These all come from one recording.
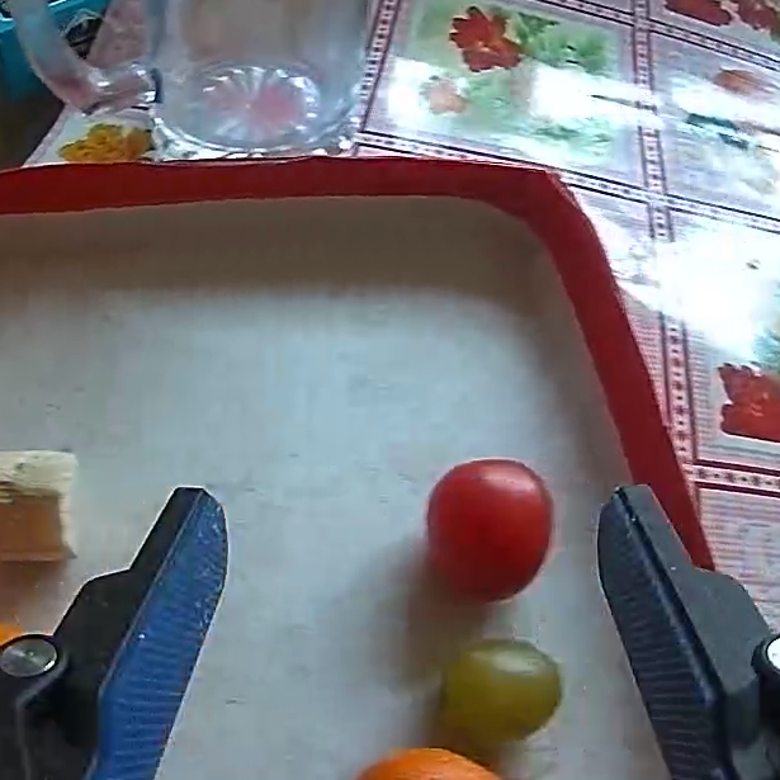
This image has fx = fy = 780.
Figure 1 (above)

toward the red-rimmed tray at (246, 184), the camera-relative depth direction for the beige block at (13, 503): farther
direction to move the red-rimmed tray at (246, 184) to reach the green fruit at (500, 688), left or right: right
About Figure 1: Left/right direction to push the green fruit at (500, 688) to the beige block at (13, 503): left.
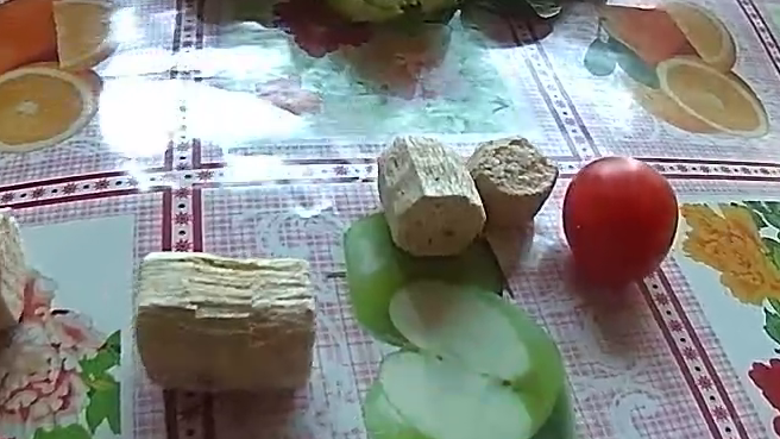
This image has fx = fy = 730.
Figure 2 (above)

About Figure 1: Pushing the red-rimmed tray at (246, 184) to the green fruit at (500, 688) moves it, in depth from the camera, closer
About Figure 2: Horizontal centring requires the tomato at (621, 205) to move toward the left.
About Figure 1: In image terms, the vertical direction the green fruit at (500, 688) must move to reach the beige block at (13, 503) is up.
